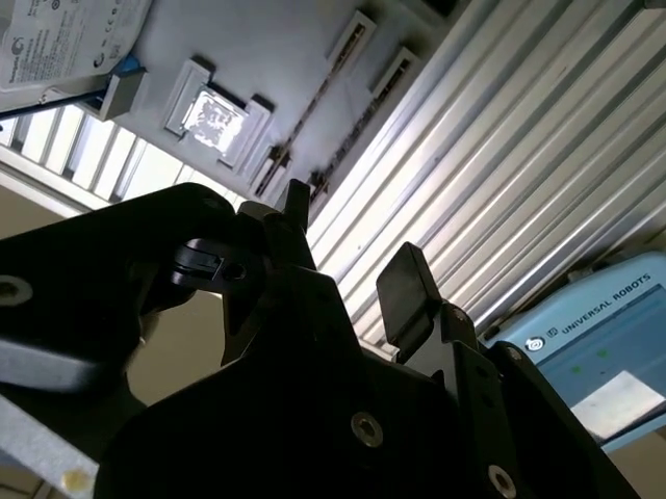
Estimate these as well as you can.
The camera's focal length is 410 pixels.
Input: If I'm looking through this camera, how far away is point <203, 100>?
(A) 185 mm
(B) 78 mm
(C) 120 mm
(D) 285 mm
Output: (D)
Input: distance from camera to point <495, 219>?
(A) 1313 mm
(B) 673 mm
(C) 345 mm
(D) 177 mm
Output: (C)
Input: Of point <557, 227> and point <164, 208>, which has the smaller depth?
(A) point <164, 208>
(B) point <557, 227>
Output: (A)
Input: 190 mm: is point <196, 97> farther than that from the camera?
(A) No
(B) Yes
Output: (B)
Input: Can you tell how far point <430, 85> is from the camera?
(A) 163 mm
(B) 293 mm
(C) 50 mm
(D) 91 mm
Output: (B)
